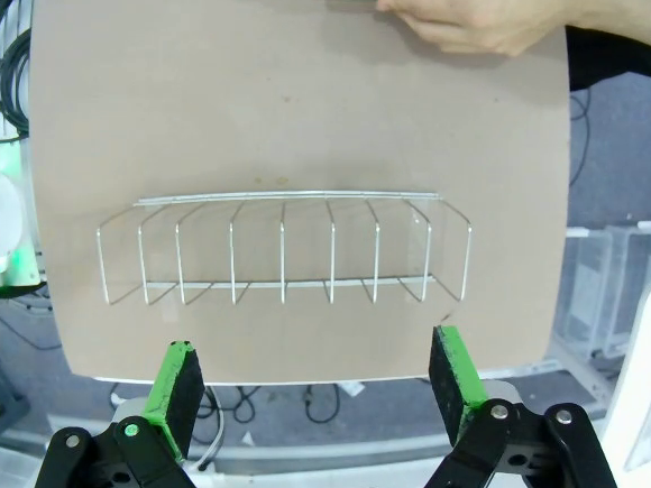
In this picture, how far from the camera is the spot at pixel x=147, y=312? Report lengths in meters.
About 0.409 m from the camera.
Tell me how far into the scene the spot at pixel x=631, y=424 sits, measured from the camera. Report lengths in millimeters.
502 mm, roughly.
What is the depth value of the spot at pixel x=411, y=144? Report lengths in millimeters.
Depth: 384 mm.
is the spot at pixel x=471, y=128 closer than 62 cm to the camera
yes
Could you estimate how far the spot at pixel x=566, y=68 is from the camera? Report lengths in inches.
Looks like 14.5 in.
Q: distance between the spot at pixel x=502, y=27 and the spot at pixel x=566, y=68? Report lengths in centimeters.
They're about 16.9 cm apart.
